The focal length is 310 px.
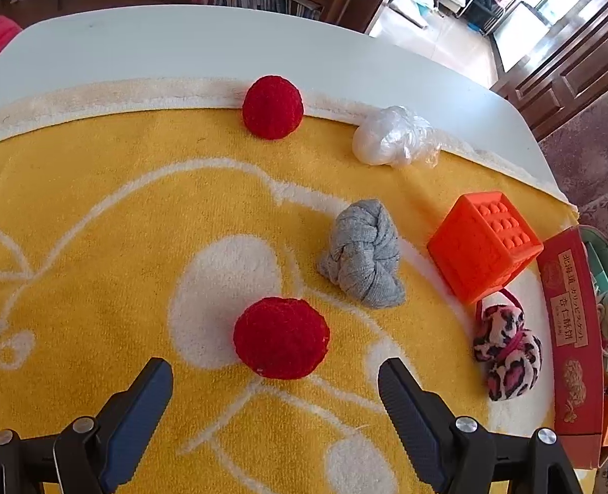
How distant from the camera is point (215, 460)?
11.7cm

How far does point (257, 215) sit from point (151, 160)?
0.075 m

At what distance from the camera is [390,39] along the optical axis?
1794mm

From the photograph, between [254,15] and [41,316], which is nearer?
[41,316]

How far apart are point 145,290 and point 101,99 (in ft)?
0.484

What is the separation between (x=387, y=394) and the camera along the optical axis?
0.099 metres

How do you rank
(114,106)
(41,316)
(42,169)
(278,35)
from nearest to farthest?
(41,316) → (42,169) → (114,106) → (278,35)

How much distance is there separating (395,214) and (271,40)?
21.7cm

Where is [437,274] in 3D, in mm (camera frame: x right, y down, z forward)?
(92, 17, 199)

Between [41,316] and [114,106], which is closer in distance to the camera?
[41,316]

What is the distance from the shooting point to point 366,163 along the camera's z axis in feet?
0.667

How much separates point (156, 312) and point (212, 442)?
0.070 metres

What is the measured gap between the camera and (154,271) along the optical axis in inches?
5.66

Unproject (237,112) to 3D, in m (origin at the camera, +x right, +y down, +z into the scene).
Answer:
(-0.045, -0.096, 0.201)

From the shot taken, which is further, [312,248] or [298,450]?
[312,248]

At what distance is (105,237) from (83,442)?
0.116m

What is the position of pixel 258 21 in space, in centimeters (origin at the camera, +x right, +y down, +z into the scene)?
(-4.4, -25.7, 27.9)

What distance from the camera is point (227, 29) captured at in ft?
0.843

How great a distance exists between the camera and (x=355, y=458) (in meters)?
0.136

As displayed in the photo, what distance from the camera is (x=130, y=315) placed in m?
0.131

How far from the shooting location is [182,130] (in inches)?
7.16

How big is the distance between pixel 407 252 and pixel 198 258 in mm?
130

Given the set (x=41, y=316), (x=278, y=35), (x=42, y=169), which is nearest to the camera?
(x=41, y=316)
